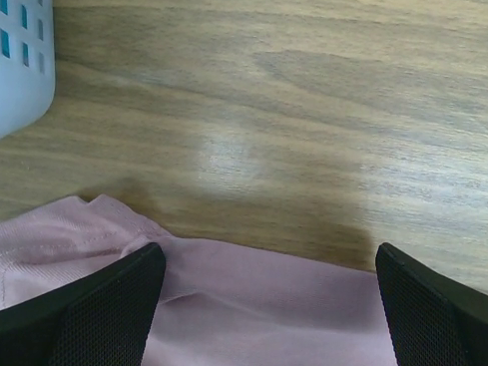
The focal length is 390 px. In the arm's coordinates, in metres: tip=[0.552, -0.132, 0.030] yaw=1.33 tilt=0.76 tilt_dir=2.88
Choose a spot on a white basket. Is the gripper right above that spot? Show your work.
White basket: at (7, 11)
Going straight down, the gripper lands at: (267, 247)
Gap right in the image ~ -0.066 m
Gap up in the image ~ 0.073 m
Image right, in the arm's axes = (cos(yaw), sin(yaw)) = (cos(1.33), sin(1.33)) = (0.238, 0.971)
Image up, in the arm's axes = (-sin(yaw), cos(yaw)) = (-0.971, 0.238)
Move = gap right * image right + gap up * image up = -0.066 * (0.238, 0.971) + 0.073 * (-0.971, 0.238) = (-0.087, -0.047) m
Goal = tip + move = (0.552, -0.132) + (-0.087, -0.047) = (0.465, -0.179) m
Distance to move = sqrt((-0.087)**2 + (-0.047)**2) = 0.099 m
Lined up (within 0.02 m)? 0.099 >= 0.02, so no
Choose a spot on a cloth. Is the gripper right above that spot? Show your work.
Cloth: at (268, 345)
Going straight down, the gripper lands at: (267, 247)
Gap right in the image ~ 0.000 m
Gap up in the image ~ -0.042 m
Image right, in the arm's axes = (cos(yaw), sin(yaw)) = (cos(1.33), sin(1.33)) = (0.238, 0.971)
Image up, in the arm's axes = (-sin(yaw), cos(yaw)) = (-0.971, 0.238)
Move = gap right * image right + gap up * image up = 0.000 * (0.238, 0.971) + (-0.042) * (-0.971, 0.238) = (0.041, -0.010) m
Goal = tip + move = (0.552, -0.132) + (0.041, -0.010) = (0.593, -0.142) m
Distance to move = sqrt(0.041**2 + (-0.010)**2) = 0.042 m
Lined up (within 0.02 m)? 0.042 >= 0.02, so no
